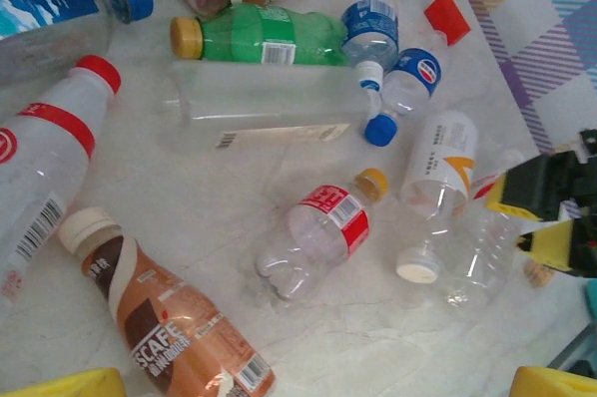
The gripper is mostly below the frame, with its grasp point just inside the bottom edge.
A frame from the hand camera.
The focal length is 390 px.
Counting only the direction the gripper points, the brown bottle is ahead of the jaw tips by 10.8 cm.
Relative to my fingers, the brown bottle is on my left.
